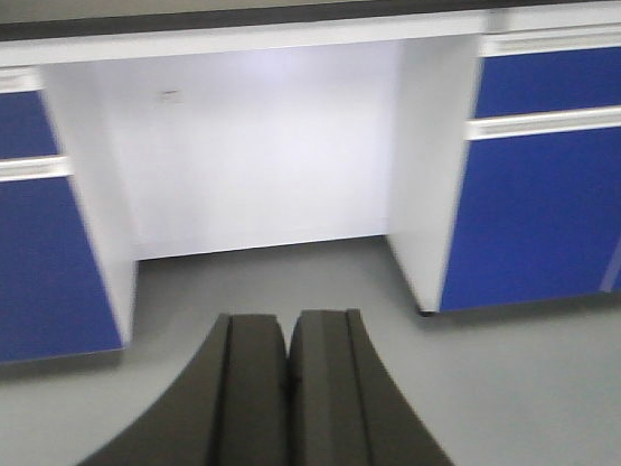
1. What is the depth value of the grey floor @ column 568, row 391? I need it in centimetres. Answer in JSON.
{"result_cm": 114.5}
2. Say the depth of the white kneehole @ column 267, row 146. I need it in centimetres. Answer in JSON.
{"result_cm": 129.0}
3. Camera distance of the spot at pixel column 478, row 129? I need it in centimetres. Answer in JSON.
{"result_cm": 94.9}
4. How far is the white kneehole @ column 267, row 146 away from the grey floor @ column 568, row 391? I need it in centimetres. Answer in JSON.
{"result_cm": 81.4}
5. Please estimate how far the spot at pixel column 301, row 229 lies from the spot at pixel column 478, row 129. I need it in centimetres. Answer in JSON.
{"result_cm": 62.5}
6. Find the distance between the spot at pixel column 481, row 430 and the spot at pixel column 69, row 371. I need it in centimetres. Answer in JSON.
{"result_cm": 84.9}
7. Compare the depth of the spot at pixel column 301, row 229 and the spot at pixel column 591, row 392; which is closer to the camera? Answer in JSON.
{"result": "spot at pixel column 591, row 392"}
8. I need to know which is nearer the camera, the spot at pixel column 347, row 341 or the spot at pixel column 252, row 159. Answer in JSON.
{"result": "spot at pixel column 347, row 341"}
